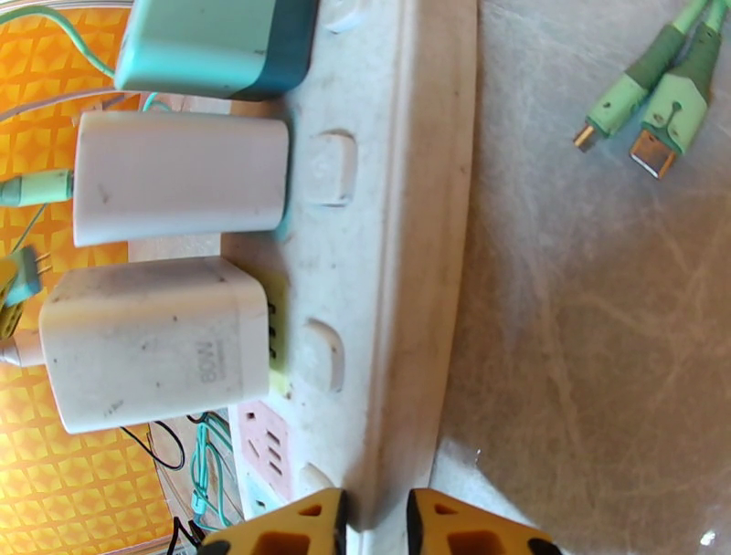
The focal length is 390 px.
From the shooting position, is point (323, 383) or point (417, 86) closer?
point (417, 86)

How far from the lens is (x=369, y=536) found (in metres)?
0.086

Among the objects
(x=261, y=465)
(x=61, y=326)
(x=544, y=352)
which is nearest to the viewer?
(x=61, y=326)

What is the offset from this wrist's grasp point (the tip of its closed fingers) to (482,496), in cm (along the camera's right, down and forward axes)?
(2.7, 0.7, 0.6)

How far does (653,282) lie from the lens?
61 mm

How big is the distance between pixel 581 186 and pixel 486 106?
1.19 inches

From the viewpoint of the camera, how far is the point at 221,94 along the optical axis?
74 millimetres

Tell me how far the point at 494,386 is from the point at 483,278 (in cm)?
2.7

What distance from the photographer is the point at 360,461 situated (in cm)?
8.2

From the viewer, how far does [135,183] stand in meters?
0.061

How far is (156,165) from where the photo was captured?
0.063 metres

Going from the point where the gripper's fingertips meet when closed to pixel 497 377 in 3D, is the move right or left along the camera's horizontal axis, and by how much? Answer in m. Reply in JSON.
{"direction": "right", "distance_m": 0.027}

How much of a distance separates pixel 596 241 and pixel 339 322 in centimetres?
5.6

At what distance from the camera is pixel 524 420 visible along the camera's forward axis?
0.085 meters

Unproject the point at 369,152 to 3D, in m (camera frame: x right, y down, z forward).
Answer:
(-0.002, -0.027, 0.068)

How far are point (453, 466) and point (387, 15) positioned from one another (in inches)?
4.49

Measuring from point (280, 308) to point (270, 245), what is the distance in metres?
0.016

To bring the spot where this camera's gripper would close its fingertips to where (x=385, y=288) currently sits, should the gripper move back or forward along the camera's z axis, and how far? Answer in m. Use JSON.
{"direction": "back", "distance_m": 0.018}

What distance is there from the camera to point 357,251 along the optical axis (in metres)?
0.073

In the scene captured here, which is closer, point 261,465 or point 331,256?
point 331,256

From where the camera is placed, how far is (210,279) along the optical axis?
0.087 metres

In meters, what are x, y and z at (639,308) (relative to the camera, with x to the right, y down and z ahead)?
(0.052, 0.002, 0.064)

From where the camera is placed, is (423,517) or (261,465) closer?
(423,517)

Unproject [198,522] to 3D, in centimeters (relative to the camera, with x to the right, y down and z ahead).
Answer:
(-23.7, 29.5, 39.8)

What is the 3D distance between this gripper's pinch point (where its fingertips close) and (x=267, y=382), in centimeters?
4.1

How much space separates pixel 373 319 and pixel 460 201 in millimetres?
31

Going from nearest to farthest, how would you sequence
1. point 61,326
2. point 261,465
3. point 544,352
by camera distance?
point 61,326 → point 544,352 → point 261,465
